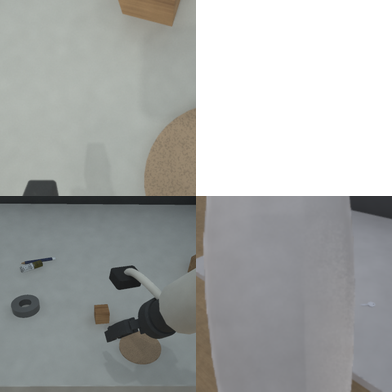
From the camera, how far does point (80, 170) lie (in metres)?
0.172

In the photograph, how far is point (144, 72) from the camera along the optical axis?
169mm

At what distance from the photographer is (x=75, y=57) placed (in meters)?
0.181

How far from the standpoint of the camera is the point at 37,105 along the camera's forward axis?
0.184 m

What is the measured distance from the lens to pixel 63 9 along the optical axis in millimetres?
188

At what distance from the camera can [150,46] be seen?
17.0cm

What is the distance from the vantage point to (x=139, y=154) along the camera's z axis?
0.164 metres

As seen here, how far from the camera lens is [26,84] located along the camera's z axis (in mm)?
187

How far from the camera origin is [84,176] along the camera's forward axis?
17.0 centimetres
